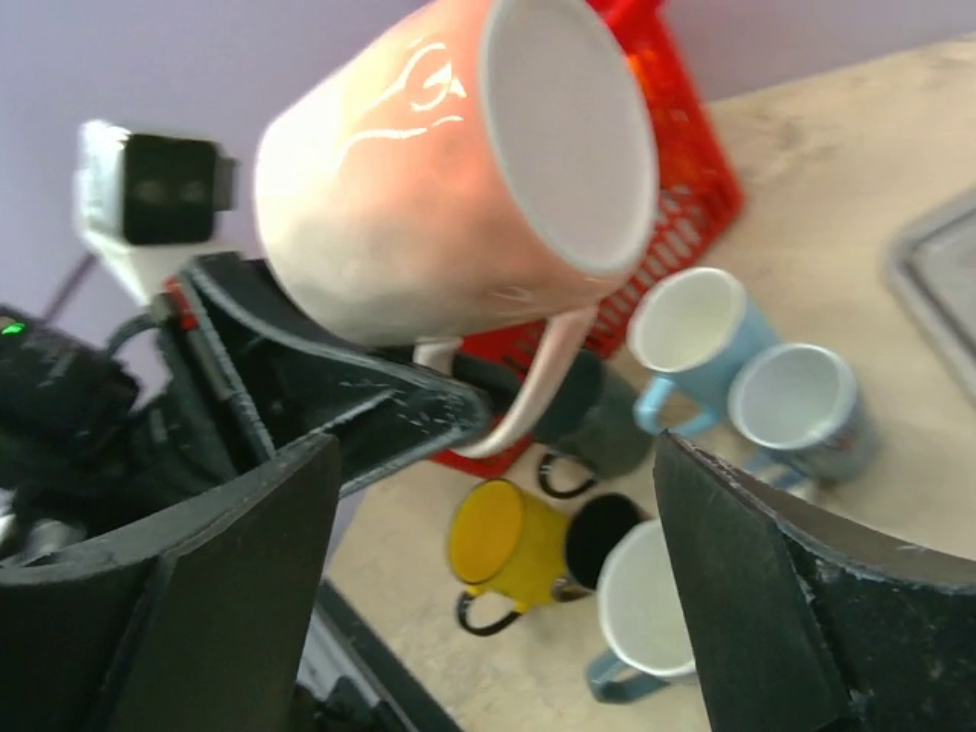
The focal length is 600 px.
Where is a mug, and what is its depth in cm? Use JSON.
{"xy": [696, 328], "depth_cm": 43.9}
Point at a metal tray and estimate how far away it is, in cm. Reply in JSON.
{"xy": [934, 255], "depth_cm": 42.0}
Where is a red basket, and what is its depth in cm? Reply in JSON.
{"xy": [699, 205], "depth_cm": 53.9}
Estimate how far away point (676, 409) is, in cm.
51.5
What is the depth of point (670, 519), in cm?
13.6
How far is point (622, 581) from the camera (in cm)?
35.3
